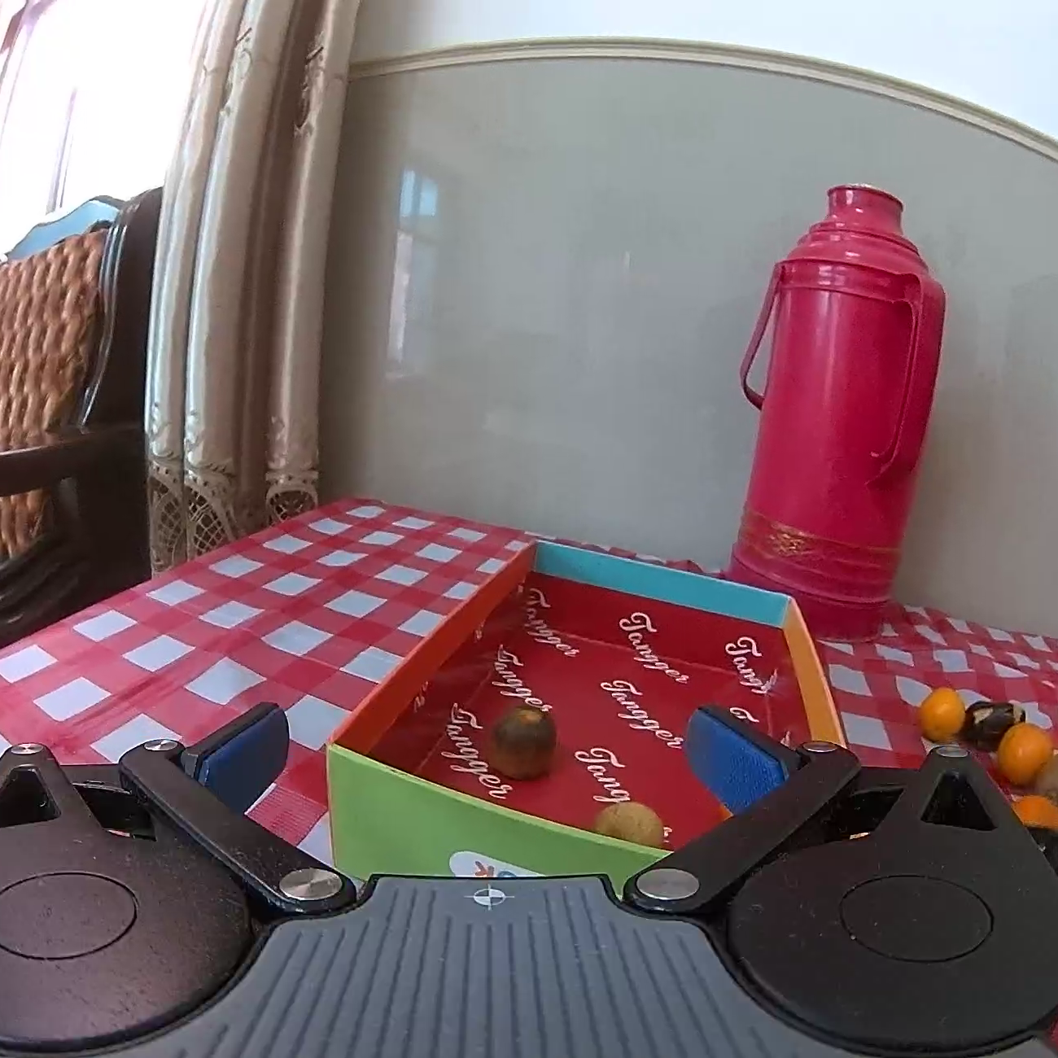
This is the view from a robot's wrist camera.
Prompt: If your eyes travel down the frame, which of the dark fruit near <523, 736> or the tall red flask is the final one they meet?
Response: the dark fruit

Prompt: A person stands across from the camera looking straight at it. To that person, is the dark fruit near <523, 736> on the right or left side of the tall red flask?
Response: right

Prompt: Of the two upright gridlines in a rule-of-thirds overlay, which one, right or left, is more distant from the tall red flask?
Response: left

